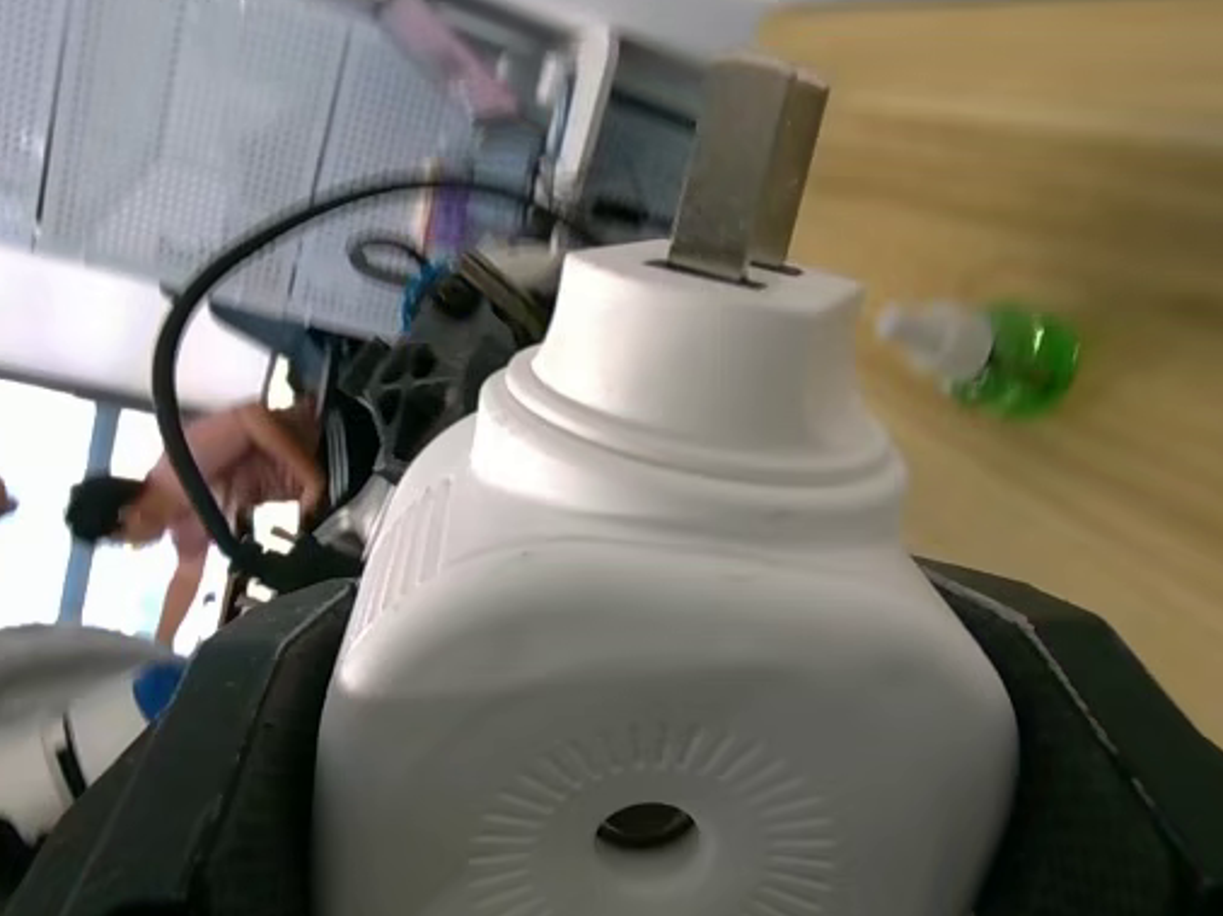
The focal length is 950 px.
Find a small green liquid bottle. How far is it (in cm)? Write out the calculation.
Location: (1006, 358)
Edge pixels: (958, 398), (992, 303)
Span in pixels = √((992 − 958)² + (398 − 303)²) = 101 px
True span ≈ 4.6 cm
Distance from the camera = focal length × true span / span in pixels = 950 × 4.6 / 101 = 43.3 cm
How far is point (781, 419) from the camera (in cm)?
7.1
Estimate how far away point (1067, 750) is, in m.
0.07
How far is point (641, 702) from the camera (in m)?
0.07
